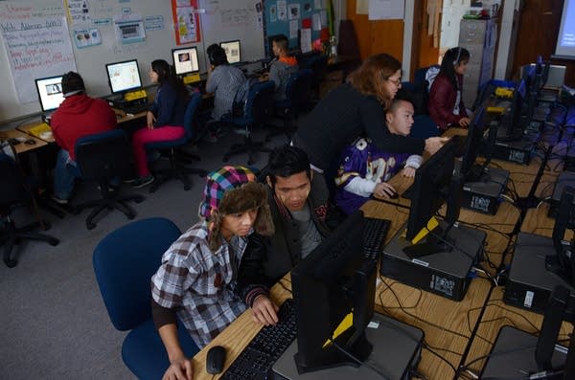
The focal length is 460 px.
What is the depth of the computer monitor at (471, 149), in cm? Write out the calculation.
Edge pixels: (481, 106), (463, 182)
Real size ≈ 32.0 cm
Size in pixels = √((481 − 463)² + (182 − 106)²) = 78 px
Depth = focal length × real size ÷ size in pixels = 460 × 32.0 ÷ 78 = 188.7 cm
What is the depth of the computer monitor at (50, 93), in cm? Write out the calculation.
Edge pixels: (49, 77), (49, 111)
Real size ≈ 28.8 cm
Size in pixels = 111 − 77 = 34 px
Depth = focal length × real size ÷ size in pixels = 460 × 28.8 ÷ 34 = 389.6 cm
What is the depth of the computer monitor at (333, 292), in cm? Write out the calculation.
Edge pixels: (346, 217), (354, 361)
Real size ≈ 35.2 cm
Size in pixels = √((354 − 346)² + (361 − 217)²) = 144 px
Depth = focal length × real size ÷ size in pixels = 460 × 35.2 ÷ 144 = 112.4 cm
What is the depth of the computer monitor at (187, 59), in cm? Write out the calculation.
Edge pixels: (184, 47), (187, 73)
Real size ≈ 28.4 cm
Size in pixels = √((187 − 184)² + (73 − 47)²) = 26 px
Depth = focal length × real size ÷ size in pixels = 460 × 28.4 ÷ 26 = 502.5 cm
